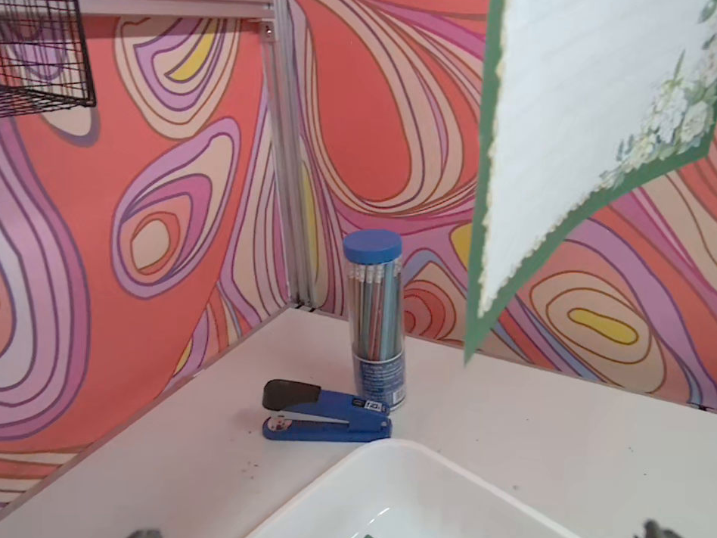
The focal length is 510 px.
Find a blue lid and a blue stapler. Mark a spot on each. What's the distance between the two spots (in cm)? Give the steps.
Blue lid: at (372, 247), depth ~ 56.1 cm
Blue stapler: at (316, 415), depth ~ 59.2 cm
Offset in the image plane ~ 19.3 cm
Depth offset = 59.2 - 56.1 = 3.1 cm
Total distance = sqrt(offset in the image plane**2 + depth offset**2) = sqrt(19.3**2 + 3.1**2) = 19.5 cm
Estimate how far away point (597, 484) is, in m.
0.52
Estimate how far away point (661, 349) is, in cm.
68.6
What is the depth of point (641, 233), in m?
0.64
